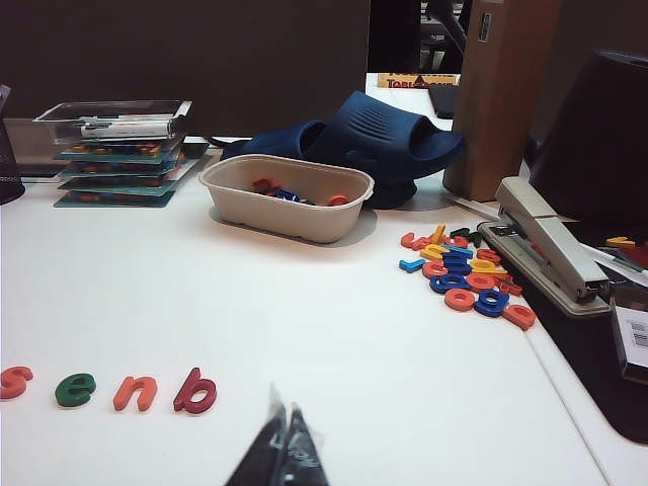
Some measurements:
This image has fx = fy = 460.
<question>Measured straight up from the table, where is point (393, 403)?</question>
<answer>roughly 0.0 cm</answer>
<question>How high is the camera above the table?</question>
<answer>roughly 23.2 cm</answer>
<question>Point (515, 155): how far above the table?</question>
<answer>roughly 5.7 cm</answer>
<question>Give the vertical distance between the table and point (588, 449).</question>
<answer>roughly 0.0 cm</answer>
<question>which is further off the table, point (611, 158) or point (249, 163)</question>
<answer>point (611, 158)</answer>
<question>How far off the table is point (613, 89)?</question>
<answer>roughly 14.1 cm</answer>
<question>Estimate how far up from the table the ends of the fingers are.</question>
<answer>roughly 15.3 cm</answer>
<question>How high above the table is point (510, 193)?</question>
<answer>roughly 5.9 cm</answer>
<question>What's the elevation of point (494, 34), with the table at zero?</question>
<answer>roughly 18.8 cm</answer>
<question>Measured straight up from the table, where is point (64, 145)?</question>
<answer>roughly 4.9 cm</answer>
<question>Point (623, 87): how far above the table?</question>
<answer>roughly 14.5 cm</answer>
